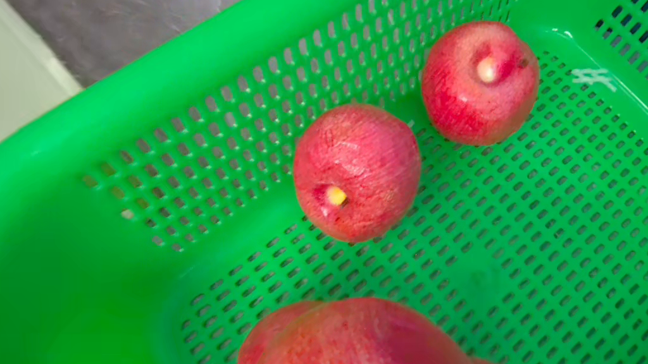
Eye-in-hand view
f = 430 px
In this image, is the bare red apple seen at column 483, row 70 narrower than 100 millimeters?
Yep.

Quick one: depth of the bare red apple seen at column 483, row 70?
Its depth is about 0.210 meters.

